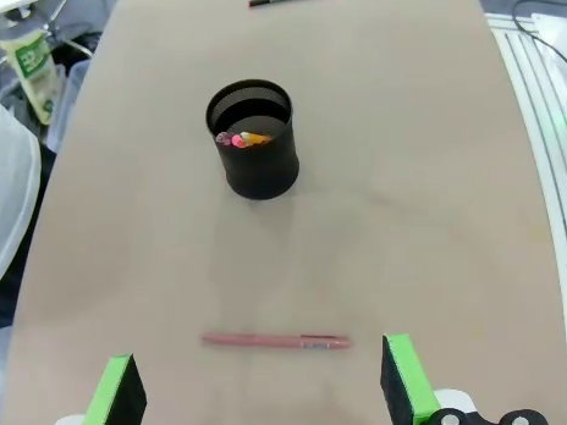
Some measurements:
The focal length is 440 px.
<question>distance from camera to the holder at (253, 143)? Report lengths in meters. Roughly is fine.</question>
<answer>The holder at (253, 143) sits about 0.39 meters away.</answer>
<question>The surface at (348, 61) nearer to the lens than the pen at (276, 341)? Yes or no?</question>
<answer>No</answer>
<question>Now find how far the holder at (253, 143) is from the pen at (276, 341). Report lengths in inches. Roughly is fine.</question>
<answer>Close to 7 inches.</answer>
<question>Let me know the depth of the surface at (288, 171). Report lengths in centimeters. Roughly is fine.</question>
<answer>Its depth is about 45 centimeters.</answer>
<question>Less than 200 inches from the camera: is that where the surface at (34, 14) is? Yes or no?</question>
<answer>Yes</answer>
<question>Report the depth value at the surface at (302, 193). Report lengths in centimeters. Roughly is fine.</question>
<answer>That's 48 centimeters.</answer>
